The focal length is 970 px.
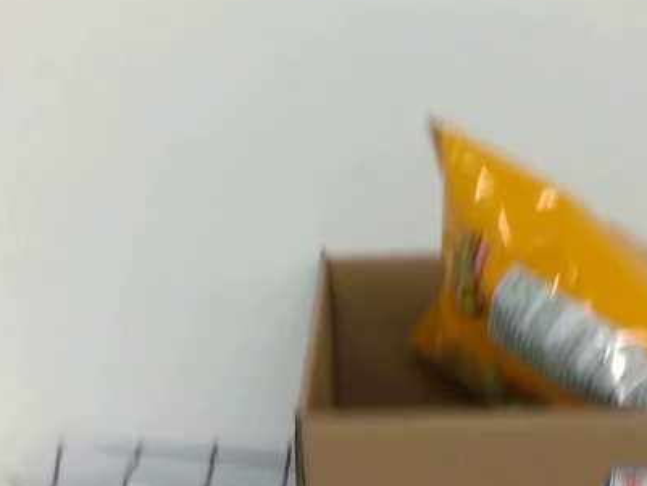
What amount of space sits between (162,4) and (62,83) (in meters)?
0.07

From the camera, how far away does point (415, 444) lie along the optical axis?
1.201 feet

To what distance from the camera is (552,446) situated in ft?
1.21

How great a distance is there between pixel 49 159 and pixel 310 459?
293 mm

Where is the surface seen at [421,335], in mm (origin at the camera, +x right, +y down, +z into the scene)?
(49, 46, 481)

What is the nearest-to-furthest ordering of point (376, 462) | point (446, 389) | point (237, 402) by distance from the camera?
point (376, 462)
point (446, 389)
point (237, 402)

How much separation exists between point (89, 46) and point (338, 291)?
0.640 ft

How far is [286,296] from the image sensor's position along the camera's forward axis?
24.01 inches

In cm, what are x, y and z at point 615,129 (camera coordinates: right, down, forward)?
(17.2, -6.7, 57.8)

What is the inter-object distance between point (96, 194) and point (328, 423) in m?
0.28

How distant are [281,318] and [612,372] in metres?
0.28

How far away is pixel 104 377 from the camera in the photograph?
24.54 inches

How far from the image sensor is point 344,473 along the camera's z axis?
370mm

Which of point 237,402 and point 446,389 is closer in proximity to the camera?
point 446,389

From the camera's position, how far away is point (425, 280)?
546 mm

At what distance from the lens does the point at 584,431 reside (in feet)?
1.20

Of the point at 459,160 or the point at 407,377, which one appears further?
the point at 407,377

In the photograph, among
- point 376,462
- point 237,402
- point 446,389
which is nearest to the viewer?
point 376,462

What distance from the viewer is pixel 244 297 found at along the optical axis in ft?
2.00

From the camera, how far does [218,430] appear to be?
0.64 meters

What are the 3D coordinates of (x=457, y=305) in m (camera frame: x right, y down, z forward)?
(0.059, 0.028, 0.424)

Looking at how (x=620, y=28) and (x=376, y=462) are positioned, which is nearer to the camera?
(x=376, y=462)

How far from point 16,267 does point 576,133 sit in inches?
13.62
